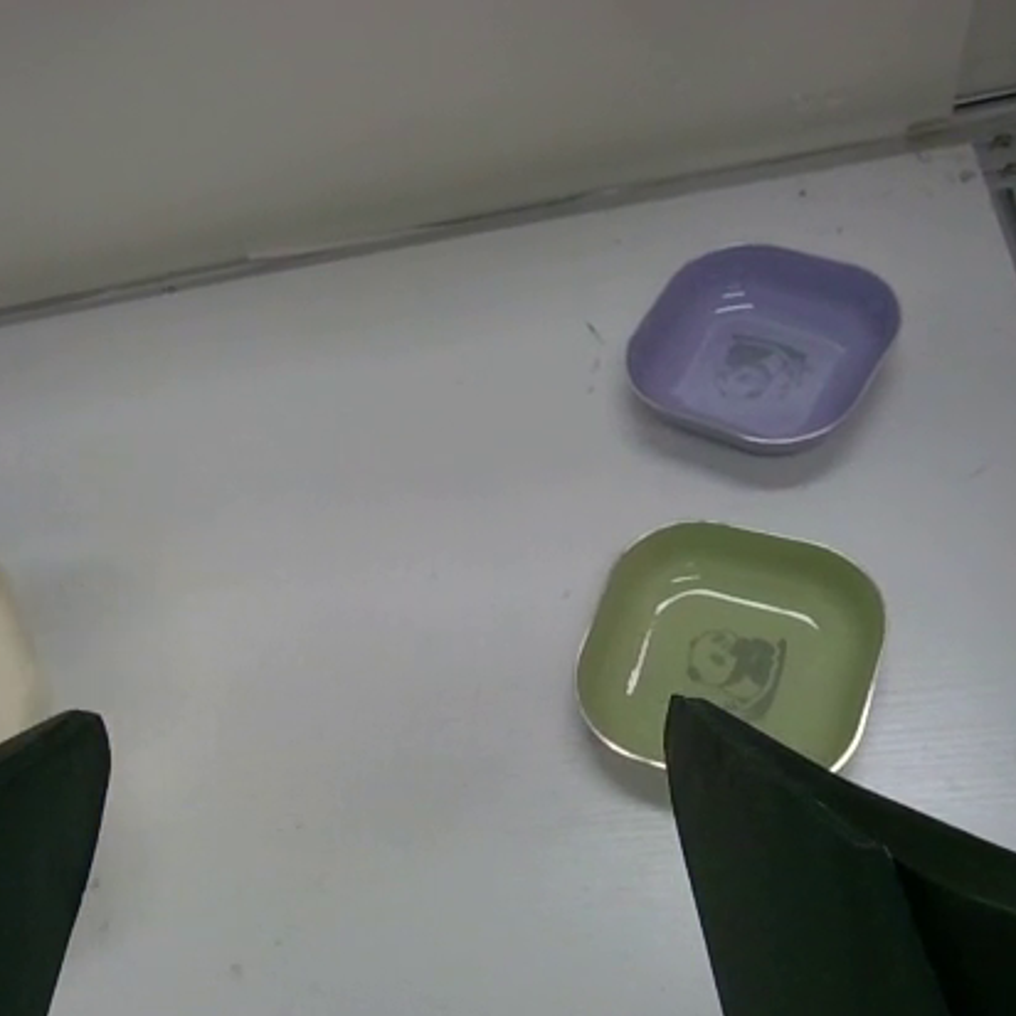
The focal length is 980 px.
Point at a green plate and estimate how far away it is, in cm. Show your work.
Position in the image: (750, 622)
Edges: (593, 625), (871, 683)
Span in the image = √((871 - 593)² + (683 - 625)²) = 284 px
Physical span ≈ 14.5 cm
Distance from the camera = focal length · physical span / span in the image = 980 · 14.5 / 284 = 50.0 cm
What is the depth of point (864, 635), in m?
0.50
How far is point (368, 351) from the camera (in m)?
0.72
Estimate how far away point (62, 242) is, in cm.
81.9
